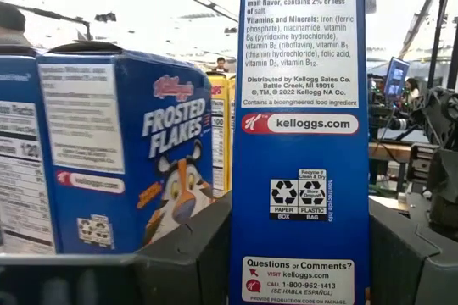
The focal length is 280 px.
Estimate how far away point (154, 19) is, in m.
4.23
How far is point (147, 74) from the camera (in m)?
0.11
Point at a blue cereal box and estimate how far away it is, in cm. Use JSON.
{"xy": [126, 97], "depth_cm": 10.2}
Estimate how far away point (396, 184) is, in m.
2.79
